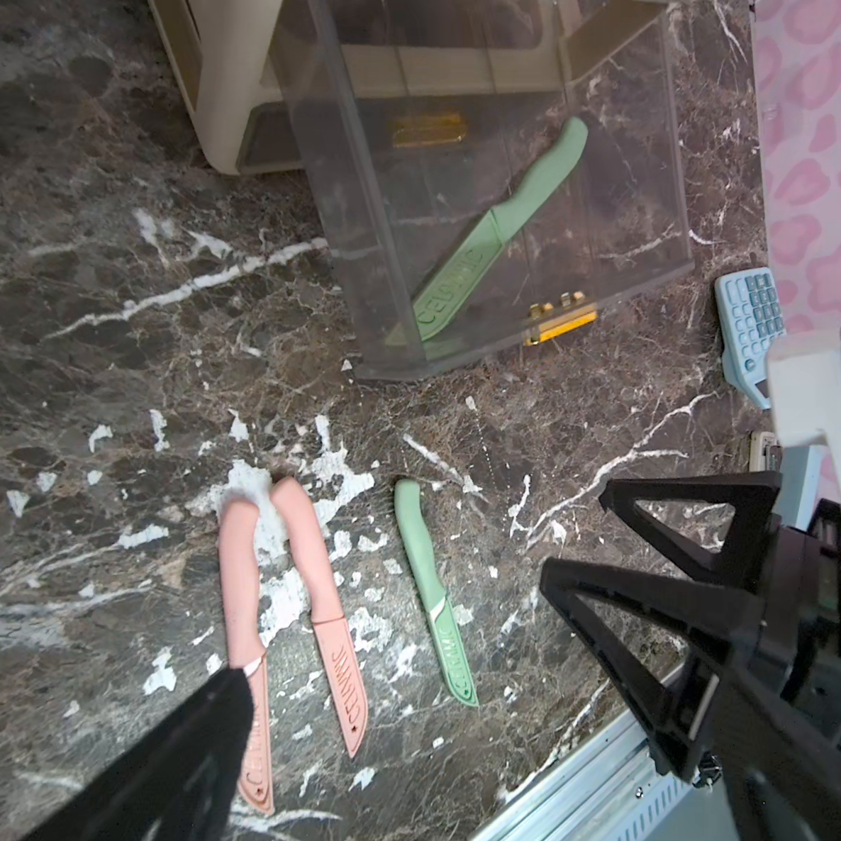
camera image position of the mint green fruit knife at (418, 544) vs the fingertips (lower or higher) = Higher
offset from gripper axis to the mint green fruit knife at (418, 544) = Left 0.041 meters / down 0.122 meters
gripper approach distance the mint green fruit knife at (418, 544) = 0.187 meters
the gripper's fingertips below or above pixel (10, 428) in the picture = Below
